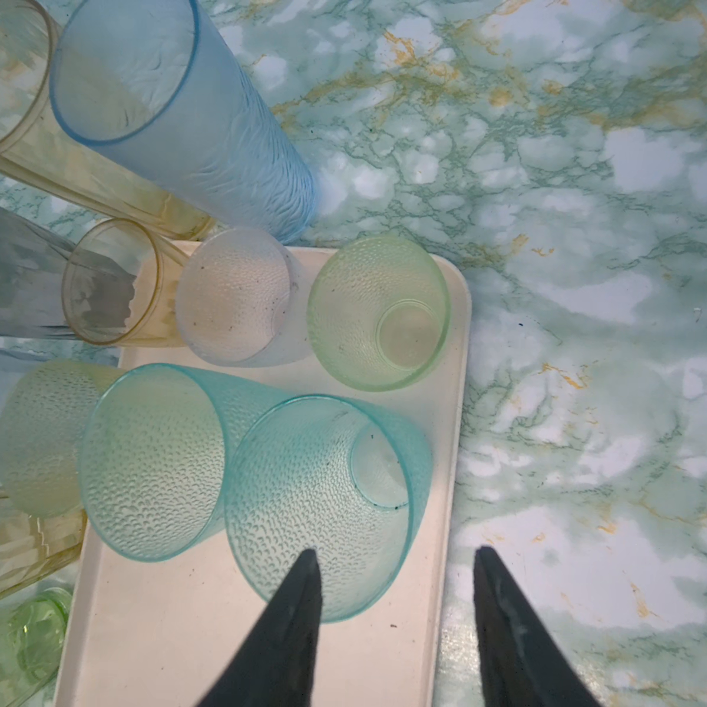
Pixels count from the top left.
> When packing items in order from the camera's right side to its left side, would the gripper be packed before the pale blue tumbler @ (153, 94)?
Yes.
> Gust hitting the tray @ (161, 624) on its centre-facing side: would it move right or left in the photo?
Left.
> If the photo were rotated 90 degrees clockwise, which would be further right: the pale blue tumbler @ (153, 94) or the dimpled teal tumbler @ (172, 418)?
The pale blue tumbler.
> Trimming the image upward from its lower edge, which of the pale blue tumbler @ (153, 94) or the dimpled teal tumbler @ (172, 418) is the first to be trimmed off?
The dimpled teal tumbler.
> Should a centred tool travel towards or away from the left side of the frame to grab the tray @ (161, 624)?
Towards.
